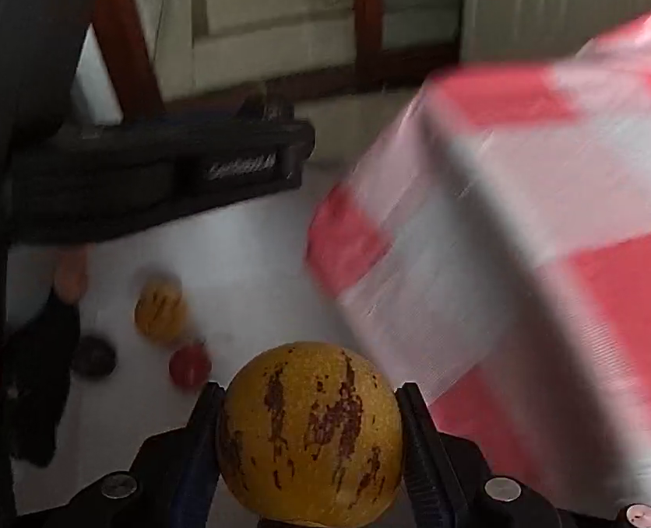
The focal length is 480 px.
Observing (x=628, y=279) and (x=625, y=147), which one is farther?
(x=625, y=147)

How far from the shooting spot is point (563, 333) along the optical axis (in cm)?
10.9

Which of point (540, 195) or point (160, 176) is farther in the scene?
point (540, 195)

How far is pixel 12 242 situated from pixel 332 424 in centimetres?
7.8

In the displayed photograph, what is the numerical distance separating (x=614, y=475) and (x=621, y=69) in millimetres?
191

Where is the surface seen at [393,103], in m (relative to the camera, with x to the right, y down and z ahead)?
(0.213, -0.498, 1.424)

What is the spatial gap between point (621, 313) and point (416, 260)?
0.08 metres

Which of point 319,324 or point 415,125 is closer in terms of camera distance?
point 415,125

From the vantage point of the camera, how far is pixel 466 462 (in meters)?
0.09

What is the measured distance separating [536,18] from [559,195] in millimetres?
1063

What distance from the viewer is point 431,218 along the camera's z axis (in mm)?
162

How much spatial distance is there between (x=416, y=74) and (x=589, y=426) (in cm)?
155.1

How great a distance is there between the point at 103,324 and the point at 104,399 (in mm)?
74

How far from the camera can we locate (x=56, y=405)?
130 millimetres

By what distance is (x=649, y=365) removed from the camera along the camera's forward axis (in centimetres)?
9.7

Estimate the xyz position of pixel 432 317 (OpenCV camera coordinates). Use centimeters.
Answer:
(3.6, 1.8, 15.9)

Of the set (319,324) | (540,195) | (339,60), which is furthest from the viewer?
(339,60)

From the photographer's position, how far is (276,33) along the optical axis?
1.84 m

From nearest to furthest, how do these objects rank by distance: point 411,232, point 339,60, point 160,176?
point 160,176
point 411,232
point 339,60

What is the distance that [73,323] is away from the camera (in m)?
0.13

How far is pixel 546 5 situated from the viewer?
0.88 m

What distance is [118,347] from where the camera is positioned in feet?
1.22

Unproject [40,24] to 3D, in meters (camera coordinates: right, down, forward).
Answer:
(-0.060, -0.052, 0.079)
